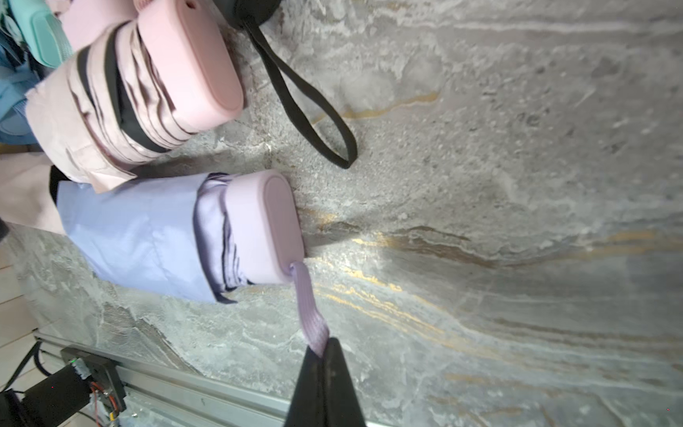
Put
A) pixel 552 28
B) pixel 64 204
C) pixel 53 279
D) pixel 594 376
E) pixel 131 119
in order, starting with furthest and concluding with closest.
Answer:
pixel 53 279 → pixel 64 204 → pixel 131 119 → pixel 594 376 → pixel 552 28

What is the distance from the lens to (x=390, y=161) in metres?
0.115

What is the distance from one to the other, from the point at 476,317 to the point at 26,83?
0.379 meters

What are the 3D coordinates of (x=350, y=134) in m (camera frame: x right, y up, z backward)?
(0.003, 0.031, -0.111)

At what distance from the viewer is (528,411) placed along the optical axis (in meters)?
0.118

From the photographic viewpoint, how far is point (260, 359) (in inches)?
7.61

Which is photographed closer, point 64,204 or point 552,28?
point 552,28

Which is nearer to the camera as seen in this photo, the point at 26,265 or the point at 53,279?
the point at 53,279

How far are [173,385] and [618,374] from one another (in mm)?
344

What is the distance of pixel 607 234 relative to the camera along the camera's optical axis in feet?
0.301

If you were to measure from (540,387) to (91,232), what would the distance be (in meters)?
0.259

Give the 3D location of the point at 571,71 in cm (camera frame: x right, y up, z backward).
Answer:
(7.1, 4.1, -8.5)

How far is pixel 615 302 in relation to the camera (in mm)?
96

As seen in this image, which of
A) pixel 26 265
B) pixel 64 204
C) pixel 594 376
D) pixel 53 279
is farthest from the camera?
pixel 26 265

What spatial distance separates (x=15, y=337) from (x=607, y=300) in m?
0.886

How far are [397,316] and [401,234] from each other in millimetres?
41

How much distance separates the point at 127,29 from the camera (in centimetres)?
11.3

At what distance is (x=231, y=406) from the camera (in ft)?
0.754

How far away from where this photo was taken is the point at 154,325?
255 mm

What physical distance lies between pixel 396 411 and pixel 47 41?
0.321 m

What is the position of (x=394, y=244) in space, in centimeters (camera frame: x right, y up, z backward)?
(2.4, -1.3, -12.4)

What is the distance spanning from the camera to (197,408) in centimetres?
26.1

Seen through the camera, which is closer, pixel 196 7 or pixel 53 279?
pixel 196 7
